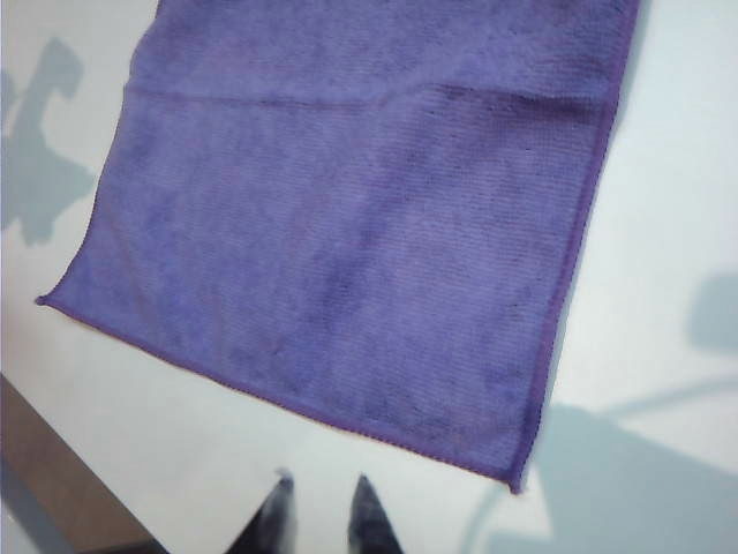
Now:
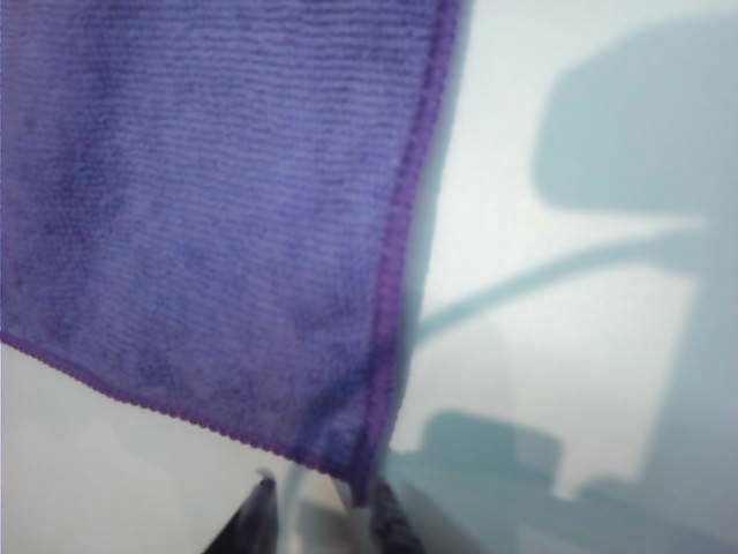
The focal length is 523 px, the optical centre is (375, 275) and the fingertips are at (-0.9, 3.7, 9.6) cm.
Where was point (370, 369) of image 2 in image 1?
[527, 409]
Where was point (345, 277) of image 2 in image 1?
[519, 354]
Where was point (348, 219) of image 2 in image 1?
[521, 324]
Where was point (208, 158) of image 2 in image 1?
[425, 287]
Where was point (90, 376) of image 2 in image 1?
[317, 414]
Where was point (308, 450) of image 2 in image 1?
[478, 461]
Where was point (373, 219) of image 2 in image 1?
[535, 325]
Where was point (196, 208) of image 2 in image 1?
[414, 313]
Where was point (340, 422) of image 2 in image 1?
[502, 443]
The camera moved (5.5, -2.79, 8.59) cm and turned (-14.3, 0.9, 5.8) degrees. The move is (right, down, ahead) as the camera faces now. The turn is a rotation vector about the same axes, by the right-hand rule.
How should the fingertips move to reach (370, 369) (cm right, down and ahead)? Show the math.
In image 1: (527, 409)
Lens distortion: small
Without the rotation = (527, 409) rotated by (14.3, -0.9, -5.8) degrees = (520, 261)
Parallax in x = 520 - 370 = 150 px
Pixels from centre = 520 - 375 = 145 px
Depth = (focal length * move right - pixels from centre * move ahead) / parallax = (523 * 5.5 - 145 * 8.59) / 150 = (2876.5 - 1245.55) / 150 = 1630.95 / 150 = 10.9 cm
Right of the camera = (x - centre x) * depth / focal length = (370 - 375) * 10.9 / 523 = -0.1 cm
Down from the camera = (y - centre y) * depth / focal length = (369 - 275) * 10.9 / 523 = 2.0 cm
Offset = (right, down, depth) - fingertips = (-0.1, 2.0, 10.9) - (-0.9, 3.7, 9.6) = (0.8, -1.7, 1.3) cm
Would closing now pinch that exact spot? no
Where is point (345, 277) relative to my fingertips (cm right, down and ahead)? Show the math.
In image 1: (519, 354)
Lens distortion: small
Without the rotation = (519, 354) rotated by (14.3, -0.9, -5.8) degrees = (510, 208)
Parallax in x = 510 - 345 = 165 px
Pixels from centre = 510 - 375 = 135 px
Depth = (focal length * move right - pixels from centre * move ahead) / parallax = (523 * 5.5 - 135 * 8.59) / 165 = (2876.5 - 1159.65) / 165 = 1716.85 / 165 = 10.4 cm
Right of the camera = (x - centre x) * depth / focal length = (345 - 375) * 10.4 / 523 = -0.6 cm
Down from the camera = (y - centre y) * depth / focal length = (277 - 275) * 10.4 / 523 = 0.0 cm
Offset = (right, down, depth) - fingertips = (-0.6, 0.0, 10.4) - (-0.9, 3.7, 9.6) = (0.3, -3.7, 0.8) cm
Would closing now pinch that exact spot? no
